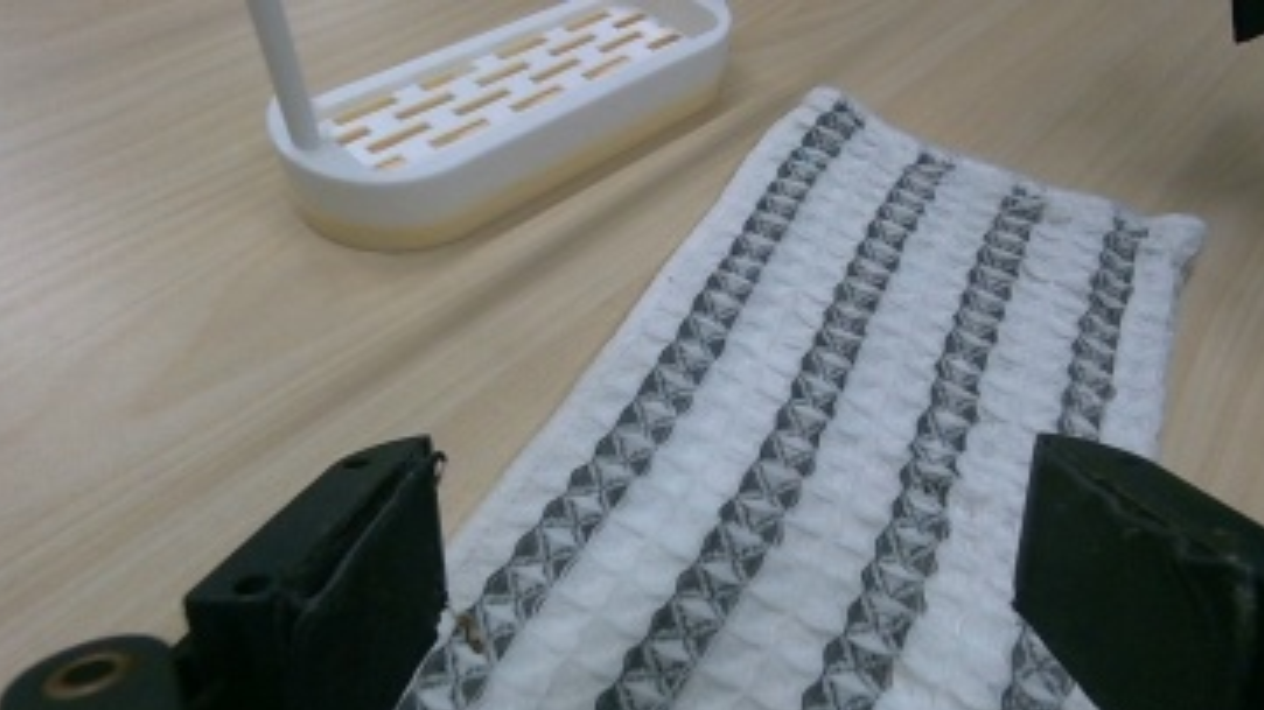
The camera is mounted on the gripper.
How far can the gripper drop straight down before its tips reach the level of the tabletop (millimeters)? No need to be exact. 63 mm
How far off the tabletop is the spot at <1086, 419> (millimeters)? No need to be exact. 0 mm
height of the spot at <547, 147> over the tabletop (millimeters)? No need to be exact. 17 mm
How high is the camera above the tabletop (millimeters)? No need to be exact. 158 mm
